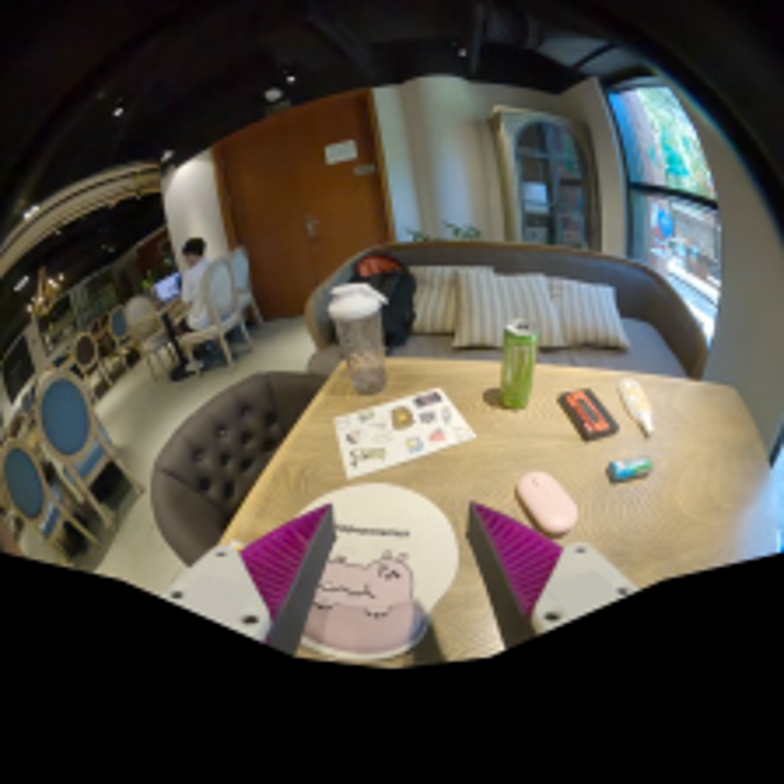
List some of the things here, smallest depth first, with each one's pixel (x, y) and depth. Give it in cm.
round pink mouse pad: [393, 558], 33.1 cm
blue battery: [631, 470], 34.1 cm
pink computer mouse: [540, 495], 35.7 cm
green beverage can: [519, 341], 44.4 cm
black and red box: [582, 407], 47.6 cm
clear plastic bottle: [355, 309], 51.0 cm
sticker sheet: [386, 435], 51.5 cm
dark leather armchair: [204, 470], 65.9 cm
striped pillow: [589, 316], 106.8 cm
striped pillow: [488, 302], 122.2 cm
striped pillow: [435, 285], 142.4 cm
black backpack: [386, 274], 150.1 cm
blue upholstered chair: [218, 281], 220.9 cm
blue upholstered chair: [239, 260], 276.6 cm

